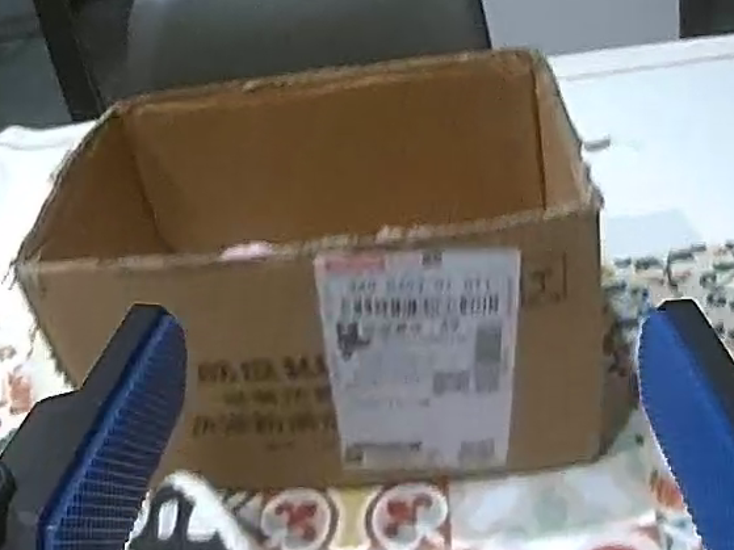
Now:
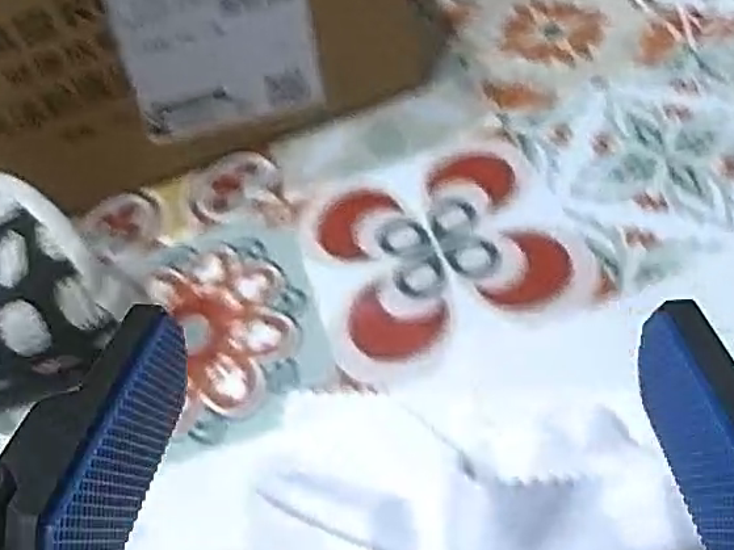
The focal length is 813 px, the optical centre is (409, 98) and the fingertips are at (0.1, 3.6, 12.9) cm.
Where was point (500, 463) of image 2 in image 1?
out of view
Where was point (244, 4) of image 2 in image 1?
[455, 389]
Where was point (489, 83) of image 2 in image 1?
[657, 472]
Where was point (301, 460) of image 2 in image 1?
out of view
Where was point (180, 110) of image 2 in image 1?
[376, 449]
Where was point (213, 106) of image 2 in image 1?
[407, 452]
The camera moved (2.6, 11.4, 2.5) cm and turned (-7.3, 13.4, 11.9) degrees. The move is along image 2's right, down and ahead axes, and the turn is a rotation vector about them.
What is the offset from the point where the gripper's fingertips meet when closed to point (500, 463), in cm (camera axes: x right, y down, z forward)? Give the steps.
Match in image 1: out of view, so can't triangulate
Depth by eye ≈ 20.7 cm
Right of the camera ≈ 2.5 cm
Down from the camera ≈ 10.1 cm
From the fingertips = (right, down, depth) − fingertips = (2.5, 10.1, 20.7) − (0.1, 3.6, 12.9) = (2.4, 6.5, 7.8) cm
If I closed now, would that point be between the fingertips? no
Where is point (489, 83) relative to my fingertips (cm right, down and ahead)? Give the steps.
Match in image 1: (657, 472)
Lens distortion: too large to triangulate
Depth by eye ≈ 34.4 cm
Right of the camera = (x − centre x) × depth / focal length = (489 − 409) × 34.4 / 813 = 3.4 cm
Down from the camera = (y − centre y) × depth / focal length = (83 − 98) × 34.4 / 813 = -0.6 cm
From the fingertips = (right, down, depth) − fingertips = (3.4, -0.6, 34.4) − (0.1, 3.6, 12.9) = (3.3, -4.2, 21.5) cm
If I closed now, would that point be between the fingertips? no
